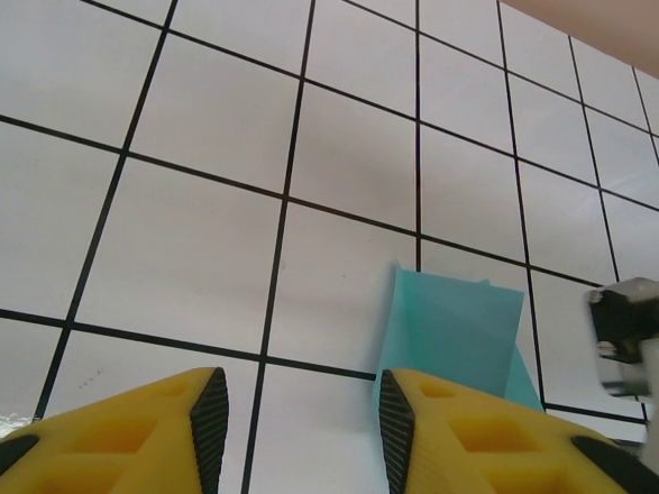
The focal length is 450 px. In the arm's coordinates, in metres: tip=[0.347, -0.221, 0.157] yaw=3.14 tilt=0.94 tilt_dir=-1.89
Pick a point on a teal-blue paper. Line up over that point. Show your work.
Teal-blue paper: at (450, 326)
Where the gripper would land: (184, 406)
Gap right in the picture ≈ 0.159 m
Gap up in the picture ≈ 0.049 m
Picture right, in the arm's axes = (cos(yaw), sin(yaw)) = (cos(3.14), sin(3.14)) = (-1.000, 0.002)
Picture up, in the arm's axes = (-sin(yaw), cos(yaw)) = (-0.002, -1.000)
Move = gap right × picture right + gap up × picture up = 0.159 × (-1.000, 0.002) + 0.049 × (-0.002, -1.000) = (-0.159, -0.049) m
Target = tip + move = (0.347, -0.221) + (-0.159, -0.049) = (0.188, -0.270) m
Distance to move = √((-0.159)² + (-0.049)²) = 0.166 m
Lined up to begin with (within 0.02 m)? 0.166 ≥ 0.02, so no
